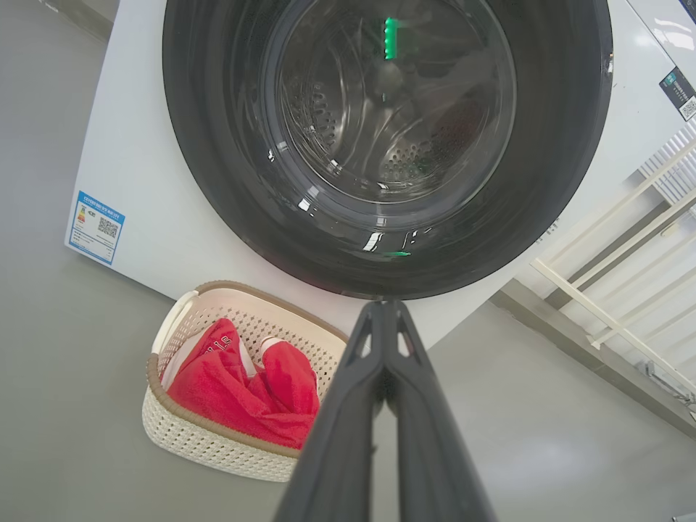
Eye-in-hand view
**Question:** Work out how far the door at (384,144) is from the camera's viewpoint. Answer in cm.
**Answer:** 46.6 cm

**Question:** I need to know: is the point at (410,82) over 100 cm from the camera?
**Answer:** no

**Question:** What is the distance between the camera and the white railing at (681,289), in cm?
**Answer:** 140.8 cm

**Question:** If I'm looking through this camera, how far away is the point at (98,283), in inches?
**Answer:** 22.2 in

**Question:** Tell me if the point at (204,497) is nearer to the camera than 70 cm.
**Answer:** yes

